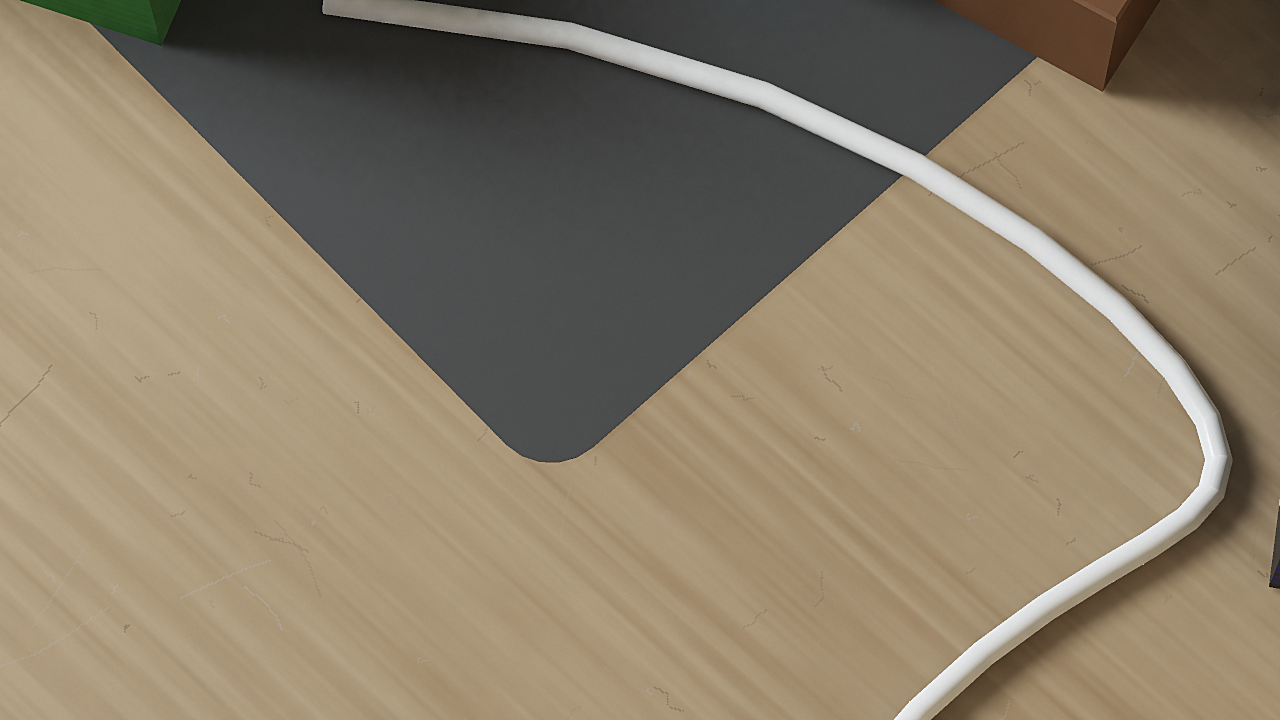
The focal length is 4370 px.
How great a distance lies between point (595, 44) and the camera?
0.98 meters

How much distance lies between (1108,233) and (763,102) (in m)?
0.08

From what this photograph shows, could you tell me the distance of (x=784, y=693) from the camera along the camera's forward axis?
93.0 cm

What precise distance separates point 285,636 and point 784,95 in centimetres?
16.5

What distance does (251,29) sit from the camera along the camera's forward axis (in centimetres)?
98.8

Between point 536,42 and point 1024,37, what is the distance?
0.359ft

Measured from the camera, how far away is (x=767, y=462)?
94.9cm

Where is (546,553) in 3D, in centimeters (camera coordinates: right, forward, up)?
(-2.0, 94.2, -4.2)

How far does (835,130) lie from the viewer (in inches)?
38.24

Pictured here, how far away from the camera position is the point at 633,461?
0.95 m

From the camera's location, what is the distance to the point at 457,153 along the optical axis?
3.204 ft

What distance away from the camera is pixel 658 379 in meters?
0.96

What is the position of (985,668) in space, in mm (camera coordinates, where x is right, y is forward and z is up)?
(73, 928, -66)

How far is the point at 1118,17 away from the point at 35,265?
0.24 m

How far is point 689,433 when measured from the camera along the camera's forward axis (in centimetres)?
95.2

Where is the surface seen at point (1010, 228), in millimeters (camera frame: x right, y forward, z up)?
(82, 962, 29)

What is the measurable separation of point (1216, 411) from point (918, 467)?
6.6cm

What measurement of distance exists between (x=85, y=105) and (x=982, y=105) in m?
0.20
